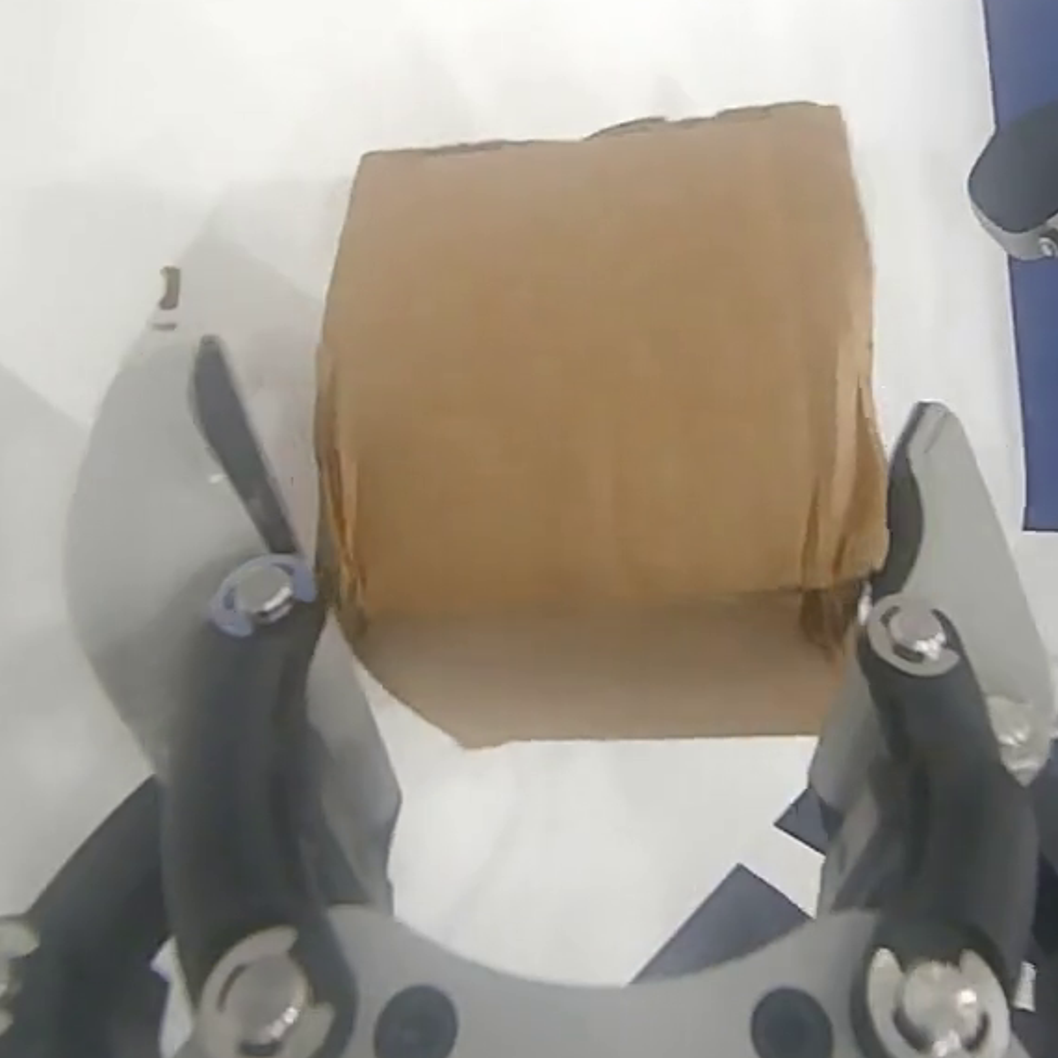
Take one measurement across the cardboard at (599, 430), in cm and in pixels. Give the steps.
Real span: about 6.8 cm
Opposite edges: (319, 448), (874, 414)
Span in pixels = sqrt((874 - 319)^2 + (448 - 414)^2) = 556 px
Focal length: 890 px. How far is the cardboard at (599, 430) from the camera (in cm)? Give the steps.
Distance = focal length * real span / span in pixels = 890 * 6.8 / 556 = 10.9 cm
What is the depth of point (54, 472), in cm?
14.7
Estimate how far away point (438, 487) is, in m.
0.102
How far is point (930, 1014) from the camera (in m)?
0.057
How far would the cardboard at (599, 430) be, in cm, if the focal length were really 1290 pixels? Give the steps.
Distance = focal length * real span / span in pixels = 1290 * 6.8 / 556 = 15.8 cm
